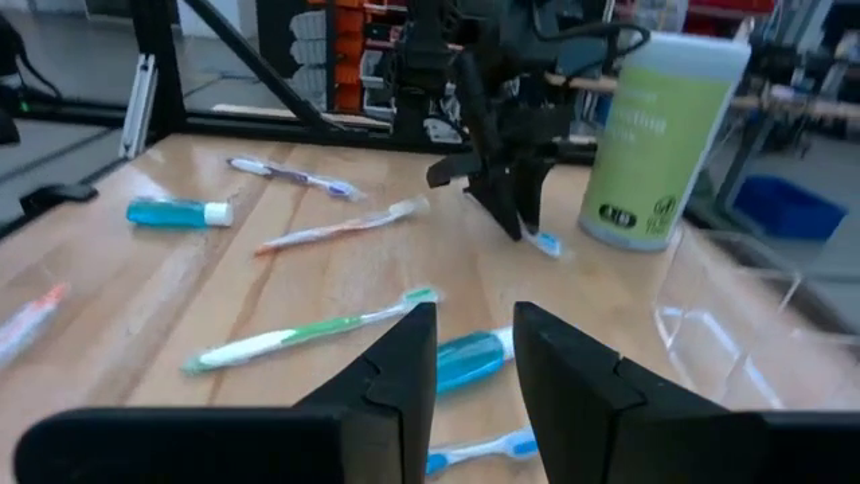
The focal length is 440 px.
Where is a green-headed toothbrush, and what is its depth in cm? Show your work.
Pixel: (237, 351)
Opposite edges: (183, 369), (438, 294)
Span in the image = sqrt((438 - 183)^2 + (369 - 294)^2) = 266 px
Real span: about 18.5 cm
Depth = focal length * real span / span in the image = 440 * 18.5 / 266 = 30.6 cm
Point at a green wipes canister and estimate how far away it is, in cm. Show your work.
Pixel: (681, 73)
Opposite edges: (607, 242), (697, 36)
Span in the image = sqrt((697 - 607)^2 + (242 - 36)^2) = 225 px
Real span: about 21.3 cm
Depth = focal length * real span / span in the image = 440 * 21.3 / 225 = 41.7 cm
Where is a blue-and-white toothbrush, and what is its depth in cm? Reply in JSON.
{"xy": [515, 445], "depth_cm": 24.8}
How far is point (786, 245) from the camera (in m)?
2.536
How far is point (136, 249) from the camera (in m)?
0.381
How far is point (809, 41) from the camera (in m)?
4.037
